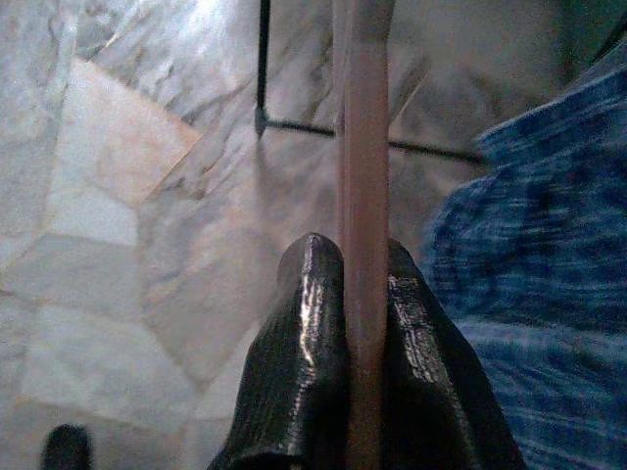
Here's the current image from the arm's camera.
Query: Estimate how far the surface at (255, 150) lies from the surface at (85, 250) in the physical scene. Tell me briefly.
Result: About 34.4cm apart.
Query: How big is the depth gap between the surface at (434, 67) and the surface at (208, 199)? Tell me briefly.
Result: Just about 15.6cm.
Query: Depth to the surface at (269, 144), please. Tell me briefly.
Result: Its depth is about 76.8cm.
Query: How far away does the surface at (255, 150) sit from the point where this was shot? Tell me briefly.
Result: It's 76.1cm away.
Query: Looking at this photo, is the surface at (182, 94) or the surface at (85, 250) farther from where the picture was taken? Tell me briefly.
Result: The surface at (182, 94).
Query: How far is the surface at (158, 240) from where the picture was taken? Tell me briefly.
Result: I'd say 68.7cm.
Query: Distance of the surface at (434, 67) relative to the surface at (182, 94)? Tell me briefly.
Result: It comes to 54.3cm.
